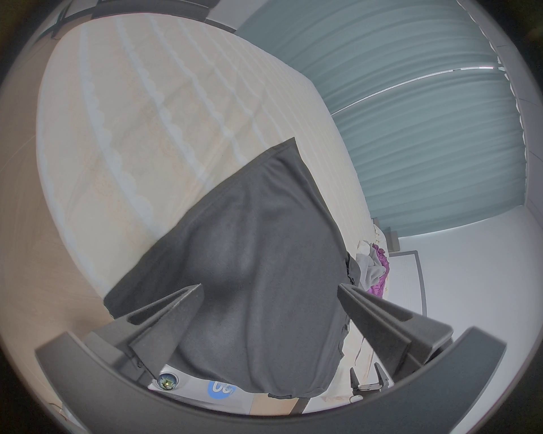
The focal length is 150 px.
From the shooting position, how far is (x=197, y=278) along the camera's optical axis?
0.13 metres

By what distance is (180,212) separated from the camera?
0.14 m

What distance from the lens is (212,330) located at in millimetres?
128

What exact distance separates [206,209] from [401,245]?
221.1 cm

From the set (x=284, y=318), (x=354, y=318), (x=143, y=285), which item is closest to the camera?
(x=354, y=318)

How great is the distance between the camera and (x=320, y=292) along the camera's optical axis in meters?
0.30

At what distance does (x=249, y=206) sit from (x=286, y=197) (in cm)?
9.4

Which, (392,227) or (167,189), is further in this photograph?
(392,227)

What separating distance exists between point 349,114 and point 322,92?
1.109 feet

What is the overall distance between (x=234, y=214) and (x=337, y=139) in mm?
1001

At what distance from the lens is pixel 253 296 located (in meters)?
0.18

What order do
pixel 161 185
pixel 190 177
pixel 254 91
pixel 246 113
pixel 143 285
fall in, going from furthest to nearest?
1. pixel 254 91
2. pixel 246 113
3. pixel 190 177
4. pixel 161 185
5. pixel 143 285

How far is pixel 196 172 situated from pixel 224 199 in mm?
46

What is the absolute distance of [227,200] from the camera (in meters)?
0.18

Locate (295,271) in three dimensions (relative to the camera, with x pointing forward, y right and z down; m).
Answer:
(0.248, 0.043, 0.096)

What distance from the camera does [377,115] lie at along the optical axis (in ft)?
3.33

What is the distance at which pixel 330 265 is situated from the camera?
0.36m

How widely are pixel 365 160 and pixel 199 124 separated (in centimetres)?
165.1

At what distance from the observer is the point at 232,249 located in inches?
6.70

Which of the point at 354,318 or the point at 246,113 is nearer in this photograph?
the point at 354,318

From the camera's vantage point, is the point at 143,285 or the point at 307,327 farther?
the point at 307,327

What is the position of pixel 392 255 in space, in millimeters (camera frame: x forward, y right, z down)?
(1413, 1444, 464)

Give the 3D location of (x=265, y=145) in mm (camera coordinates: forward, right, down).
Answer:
(261, -11, -134)
